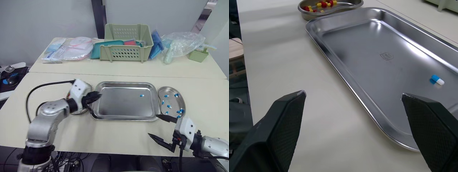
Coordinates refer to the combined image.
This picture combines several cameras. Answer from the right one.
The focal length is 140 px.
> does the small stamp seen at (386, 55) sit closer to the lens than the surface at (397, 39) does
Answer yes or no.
Yes.
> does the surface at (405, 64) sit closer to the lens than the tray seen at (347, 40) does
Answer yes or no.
Yes.
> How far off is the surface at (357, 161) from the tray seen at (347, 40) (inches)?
Around 8.9 inches.
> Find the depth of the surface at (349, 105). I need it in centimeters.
Around 18.7 centimeters.
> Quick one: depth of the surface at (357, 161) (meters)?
Around 0.142 meters.
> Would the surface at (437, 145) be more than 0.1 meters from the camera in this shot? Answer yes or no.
No.
